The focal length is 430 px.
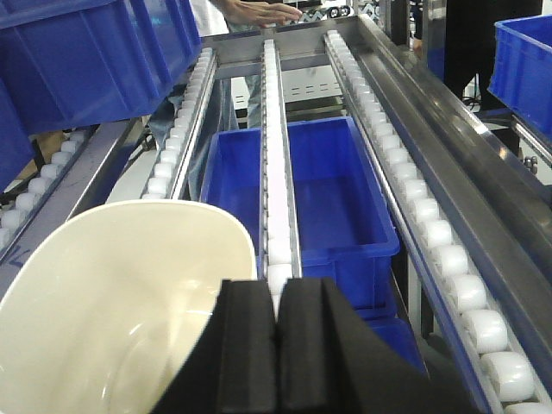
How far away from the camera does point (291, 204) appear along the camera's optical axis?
467mm

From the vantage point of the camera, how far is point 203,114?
75.1 cm

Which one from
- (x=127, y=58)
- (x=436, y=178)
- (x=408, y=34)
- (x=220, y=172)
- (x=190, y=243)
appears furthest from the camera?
(x=220, y=172)

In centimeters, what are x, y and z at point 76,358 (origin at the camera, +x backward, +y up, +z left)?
(-26.8, -10.1, 12.4)

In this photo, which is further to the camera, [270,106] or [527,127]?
[527,127]

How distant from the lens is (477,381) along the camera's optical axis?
29.4 cm

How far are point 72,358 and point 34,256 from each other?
70mm

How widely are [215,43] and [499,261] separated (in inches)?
32.42

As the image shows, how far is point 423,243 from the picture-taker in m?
0.400

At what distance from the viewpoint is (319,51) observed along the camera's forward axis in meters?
1.001

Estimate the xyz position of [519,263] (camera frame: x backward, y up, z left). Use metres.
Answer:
(-0.382, -0.060, -0.210)

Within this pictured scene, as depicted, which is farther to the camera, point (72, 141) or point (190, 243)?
point (72, 141)

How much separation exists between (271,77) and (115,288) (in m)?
0.524

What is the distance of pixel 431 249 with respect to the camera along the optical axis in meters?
0.391

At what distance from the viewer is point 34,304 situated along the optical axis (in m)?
0.239

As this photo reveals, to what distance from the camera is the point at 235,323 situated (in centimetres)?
9.3

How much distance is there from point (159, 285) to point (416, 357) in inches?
21.17

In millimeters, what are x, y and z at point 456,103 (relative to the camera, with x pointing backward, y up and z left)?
(-573, 119, -234)

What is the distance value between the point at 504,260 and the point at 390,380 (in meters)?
0.371

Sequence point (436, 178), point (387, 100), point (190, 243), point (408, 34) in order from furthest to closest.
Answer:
1. point (408, 34)
2. point (387, 100)
3. point (436, 178)
4. point (190, 243)

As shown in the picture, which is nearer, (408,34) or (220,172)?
(408,34)

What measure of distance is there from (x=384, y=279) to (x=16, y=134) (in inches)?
23.58

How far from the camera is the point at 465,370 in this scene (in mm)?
314
